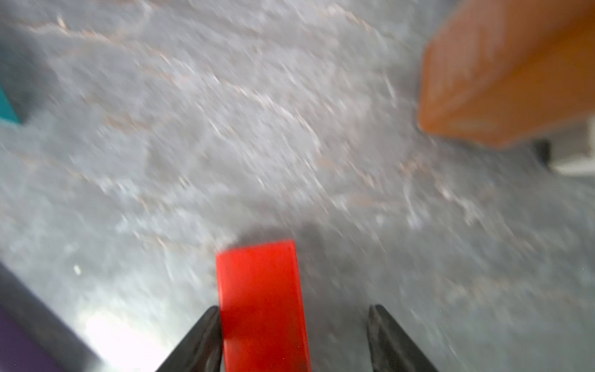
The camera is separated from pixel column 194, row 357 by 68 millimeters.
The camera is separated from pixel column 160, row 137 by 108 millimeters.
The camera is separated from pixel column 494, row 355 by 101 millimeters.
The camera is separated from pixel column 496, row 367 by 101 millimeters.
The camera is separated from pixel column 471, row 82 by 76 millimeters.
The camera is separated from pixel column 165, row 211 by 104 millimeters.
